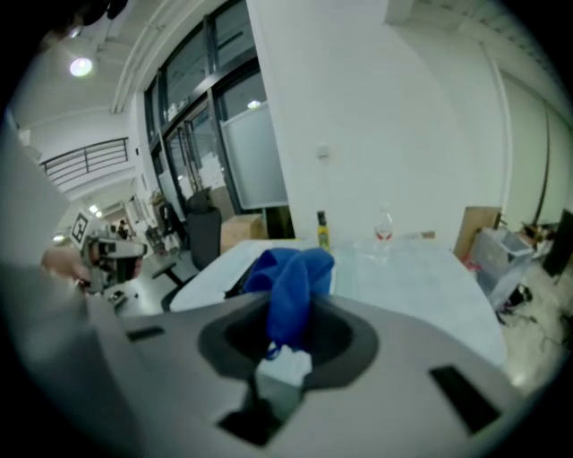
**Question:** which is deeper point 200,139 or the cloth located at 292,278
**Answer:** point 200,139

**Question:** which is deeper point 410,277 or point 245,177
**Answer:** point 245,177

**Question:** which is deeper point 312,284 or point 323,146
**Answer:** point 323,146

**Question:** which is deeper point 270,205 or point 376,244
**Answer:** point 270,205

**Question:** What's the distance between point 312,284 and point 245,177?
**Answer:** approx. 75.2 inches

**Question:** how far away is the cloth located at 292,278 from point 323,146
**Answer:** approx. 45.0 inches

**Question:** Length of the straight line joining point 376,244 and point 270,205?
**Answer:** approx. 59.8 inches

